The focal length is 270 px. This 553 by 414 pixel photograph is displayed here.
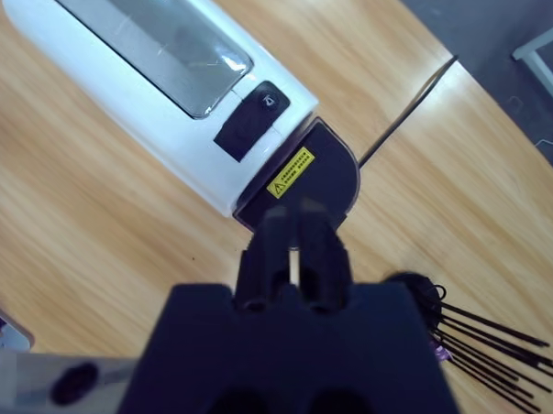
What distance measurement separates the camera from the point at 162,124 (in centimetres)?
16.5

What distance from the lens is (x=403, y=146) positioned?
0.41 m

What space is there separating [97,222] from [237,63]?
29.5cm

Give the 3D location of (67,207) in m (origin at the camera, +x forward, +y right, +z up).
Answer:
(0.347, -0.259, -0.001)

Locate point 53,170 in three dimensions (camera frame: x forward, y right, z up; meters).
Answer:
(0.348, -0.276, 0.045)

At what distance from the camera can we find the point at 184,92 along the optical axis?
157 millimetres

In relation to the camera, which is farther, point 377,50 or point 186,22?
point 377,50

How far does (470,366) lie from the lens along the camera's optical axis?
403 millimetres

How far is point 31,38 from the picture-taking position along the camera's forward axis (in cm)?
17.9

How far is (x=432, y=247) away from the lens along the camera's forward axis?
406 millimetres

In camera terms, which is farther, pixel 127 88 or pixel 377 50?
pixel 377 50

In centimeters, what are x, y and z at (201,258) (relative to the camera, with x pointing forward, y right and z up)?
(36.4, -10.0, -6.9)

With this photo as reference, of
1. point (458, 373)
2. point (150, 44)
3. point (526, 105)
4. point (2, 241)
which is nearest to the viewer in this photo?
point (150, 44)

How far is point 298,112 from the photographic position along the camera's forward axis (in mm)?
166

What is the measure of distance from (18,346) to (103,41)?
14.80 inches

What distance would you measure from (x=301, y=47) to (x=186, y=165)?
1.029 feet

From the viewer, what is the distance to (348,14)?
16.20 inches

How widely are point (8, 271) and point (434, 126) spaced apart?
61.1cm

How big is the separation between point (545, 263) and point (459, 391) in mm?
259

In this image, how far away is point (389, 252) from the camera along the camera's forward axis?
39.7 cm

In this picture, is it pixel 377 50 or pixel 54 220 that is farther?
pixel 377 50

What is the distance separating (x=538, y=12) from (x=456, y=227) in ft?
6.03

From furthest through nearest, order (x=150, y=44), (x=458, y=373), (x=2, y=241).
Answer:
(x=458, y=373) → (x=2, y=241) → (x=150, y=44)
